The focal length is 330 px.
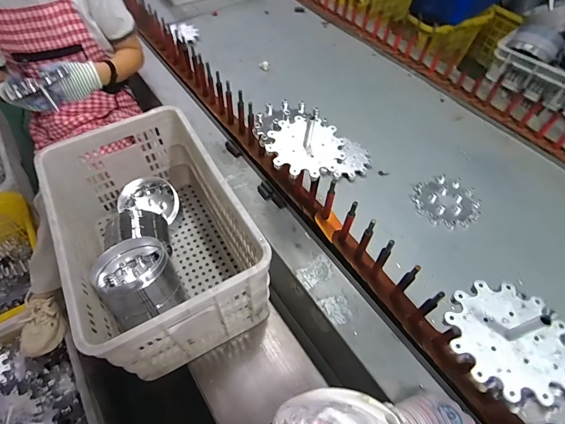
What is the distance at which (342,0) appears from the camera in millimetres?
1287

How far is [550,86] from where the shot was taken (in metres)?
1.224

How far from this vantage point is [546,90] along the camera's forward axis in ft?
4.091

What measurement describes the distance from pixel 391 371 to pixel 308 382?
0.212m

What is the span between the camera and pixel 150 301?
674 millimetres

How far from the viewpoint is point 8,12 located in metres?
0.808

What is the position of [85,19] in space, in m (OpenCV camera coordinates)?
(-0.521, -0.504, 0.868)

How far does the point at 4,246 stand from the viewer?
1384 mm

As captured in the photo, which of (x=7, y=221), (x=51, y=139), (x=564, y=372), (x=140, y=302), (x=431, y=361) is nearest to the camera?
(x=564, y=372)

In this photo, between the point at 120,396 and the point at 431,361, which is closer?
the point at 431,361

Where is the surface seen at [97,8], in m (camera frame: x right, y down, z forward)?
(-0.486, -0.531, 0.868)

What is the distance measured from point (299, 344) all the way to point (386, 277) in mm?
267

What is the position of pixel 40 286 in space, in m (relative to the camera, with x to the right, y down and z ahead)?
(-0.747, 0.231, 0.960)

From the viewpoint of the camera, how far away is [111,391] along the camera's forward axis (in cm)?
126.1

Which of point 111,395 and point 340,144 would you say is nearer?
point 340,144

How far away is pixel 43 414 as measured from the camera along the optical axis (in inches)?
36.61

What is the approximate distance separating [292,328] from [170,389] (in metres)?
0.988

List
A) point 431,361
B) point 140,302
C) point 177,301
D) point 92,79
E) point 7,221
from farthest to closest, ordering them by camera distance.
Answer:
1. point 7,221
2. point 92,79
3. point 177,301
4. point 140,302
5. point 431,361

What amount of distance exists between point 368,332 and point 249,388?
0.291 meters

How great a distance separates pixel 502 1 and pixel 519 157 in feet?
6.201

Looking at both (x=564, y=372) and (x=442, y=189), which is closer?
(x=564, y=372)

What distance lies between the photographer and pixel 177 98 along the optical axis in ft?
3.427

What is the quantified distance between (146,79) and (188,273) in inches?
26.75
